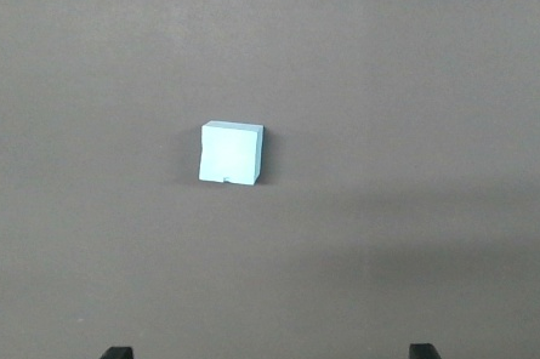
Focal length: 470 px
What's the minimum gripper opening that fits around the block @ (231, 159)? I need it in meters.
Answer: 0.062 meters.
